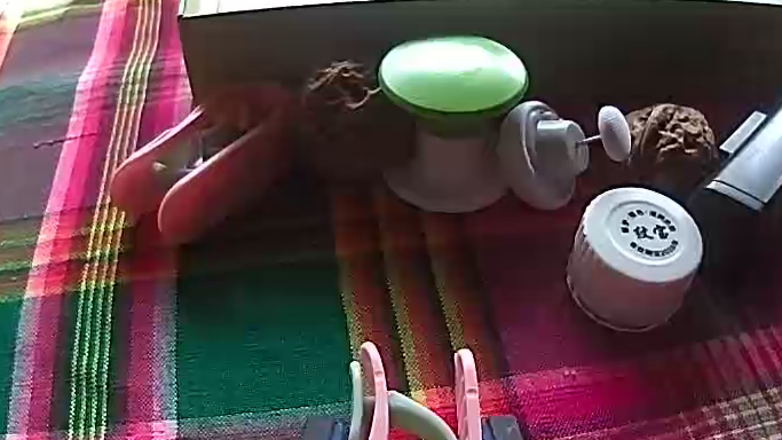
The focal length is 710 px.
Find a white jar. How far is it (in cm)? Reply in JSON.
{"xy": [634, 258], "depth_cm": 13.7}
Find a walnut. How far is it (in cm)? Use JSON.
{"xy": [672, 136], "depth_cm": 15.4}
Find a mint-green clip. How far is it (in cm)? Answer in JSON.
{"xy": [427, 419], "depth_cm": 11.8}
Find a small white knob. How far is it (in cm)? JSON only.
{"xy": [547, 152], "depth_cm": 15.6}
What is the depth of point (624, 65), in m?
0.189
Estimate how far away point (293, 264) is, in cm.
15.8
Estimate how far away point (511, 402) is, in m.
0.137
